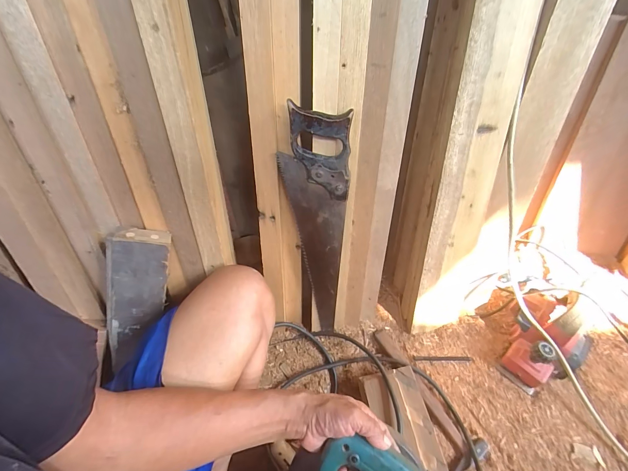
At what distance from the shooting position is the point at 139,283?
460 millimetres

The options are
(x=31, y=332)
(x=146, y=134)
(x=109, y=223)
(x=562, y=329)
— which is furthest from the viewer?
(x=562, y=329)

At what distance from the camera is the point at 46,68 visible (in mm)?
331

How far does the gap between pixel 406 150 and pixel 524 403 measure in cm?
59.3

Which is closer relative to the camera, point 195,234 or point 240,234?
point 195,234

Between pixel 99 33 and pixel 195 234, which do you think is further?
pixel 195 234

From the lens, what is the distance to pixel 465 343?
68.4cm

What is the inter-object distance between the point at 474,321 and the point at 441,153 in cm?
42.0

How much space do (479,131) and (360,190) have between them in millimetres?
233

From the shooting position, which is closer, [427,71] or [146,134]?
[146,134]

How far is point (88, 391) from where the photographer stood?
276mm

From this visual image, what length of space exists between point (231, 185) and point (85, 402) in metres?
0.57

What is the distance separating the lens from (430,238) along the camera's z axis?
0.59 meters

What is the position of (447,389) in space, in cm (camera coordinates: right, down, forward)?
(28.2, 32.6, 62.7)

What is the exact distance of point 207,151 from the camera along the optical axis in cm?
42.3

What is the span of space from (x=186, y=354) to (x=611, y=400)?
83.1 cm

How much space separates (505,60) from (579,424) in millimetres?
693

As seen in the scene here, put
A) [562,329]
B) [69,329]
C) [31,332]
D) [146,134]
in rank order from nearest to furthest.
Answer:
[31,332] < [69,329] < [146,134] < [562,329]

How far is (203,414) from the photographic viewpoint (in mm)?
341

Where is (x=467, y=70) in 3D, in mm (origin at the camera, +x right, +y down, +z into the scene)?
(244, -263, 472)

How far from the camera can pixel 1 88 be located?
330 mm

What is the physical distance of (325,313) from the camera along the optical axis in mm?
647

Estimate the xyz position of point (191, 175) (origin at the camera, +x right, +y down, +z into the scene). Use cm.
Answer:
(-17.1, -8.3, 41.4)
